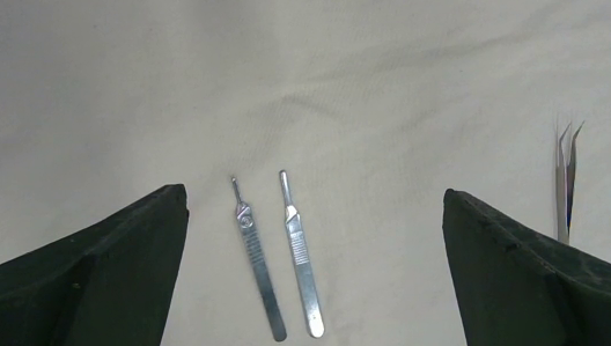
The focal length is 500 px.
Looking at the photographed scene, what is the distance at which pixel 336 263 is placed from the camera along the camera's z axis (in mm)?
330

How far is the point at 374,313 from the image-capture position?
35.1 centimetres

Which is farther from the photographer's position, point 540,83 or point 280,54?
point 540,83

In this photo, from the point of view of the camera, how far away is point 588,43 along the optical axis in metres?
0.313

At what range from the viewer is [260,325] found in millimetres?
334

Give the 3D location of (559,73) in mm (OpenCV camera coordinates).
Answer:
(166, -65, 316)

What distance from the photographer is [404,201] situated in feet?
1.065

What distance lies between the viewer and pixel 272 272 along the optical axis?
32.3 cm

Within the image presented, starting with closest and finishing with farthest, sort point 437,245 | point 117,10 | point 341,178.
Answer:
point 117,10, point 341,178, point 437,245

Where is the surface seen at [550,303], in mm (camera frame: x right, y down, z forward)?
(39, 21, 80)

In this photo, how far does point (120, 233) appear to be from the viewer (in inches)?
4.12

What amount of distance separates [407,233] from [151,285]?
9.32 inches

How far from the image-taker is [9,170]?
26.6 cm

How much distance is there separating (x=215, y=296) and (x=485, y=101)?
0.209m

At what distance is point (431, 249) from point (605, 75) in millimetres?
166

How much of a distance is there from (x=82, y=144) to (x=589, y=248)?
0.358m

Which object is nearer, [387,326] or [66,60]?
[66,60]

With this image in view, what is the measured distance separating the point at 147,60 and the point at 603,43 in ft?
0.934

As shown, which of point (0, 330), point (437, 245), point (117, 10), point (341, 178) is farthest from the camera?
point (437, 245)

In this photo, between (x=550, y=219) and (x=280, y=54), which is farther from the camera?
(x=550, y=219)

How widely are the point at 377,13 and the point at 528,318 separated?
220mm

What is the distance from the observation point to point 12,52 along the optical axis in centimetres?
24.6

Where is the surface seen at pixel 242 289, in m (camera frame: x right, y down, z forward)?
(-0.039, 0.073, 0.322)
